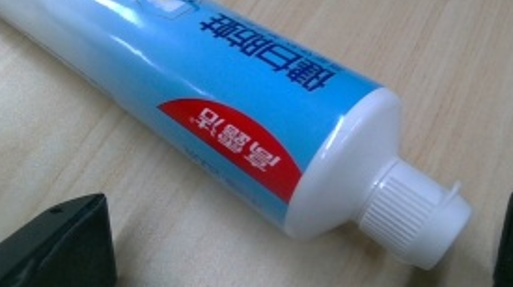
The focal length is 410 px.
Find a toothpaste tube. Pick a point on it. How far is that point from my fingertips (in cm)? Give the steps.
Where the fingertips would meet: at (301, 205), depth ≈ 11.2 cm
Toothpaste tube: at (282, 122), depth ≈ 7.7 cm
Forward = object depth - fingertip depth = 7.7 - 11.2 = -3.5 cm
Right of the fingertips ≈ -0.7 cm
Down from the fingertips ≈ -1.8 cm
Straight-line distance = √(forward² + right² + down²) = √((-3.5)² + (-0.7)² + (-1.8)²) = 4.0 cm
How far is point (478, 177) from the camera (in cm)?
11.0
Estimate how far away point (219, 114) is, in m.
0.08
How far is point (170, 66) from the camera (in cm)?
8.8
